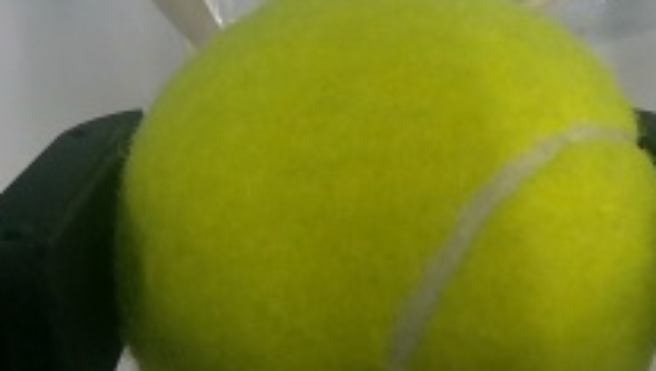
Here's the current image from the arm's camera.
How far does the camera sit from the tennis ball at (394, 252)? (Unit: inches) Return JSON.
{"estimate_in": 2.5}
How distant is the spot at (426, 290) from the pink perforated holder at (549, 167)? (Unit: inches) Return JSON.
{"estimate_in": null}
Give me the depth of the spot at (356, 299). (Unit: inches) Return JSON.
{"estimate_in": 2.5}
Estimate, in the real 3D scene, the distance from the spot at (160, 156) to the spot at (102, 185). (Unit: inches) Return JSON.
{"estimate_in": 0.4}
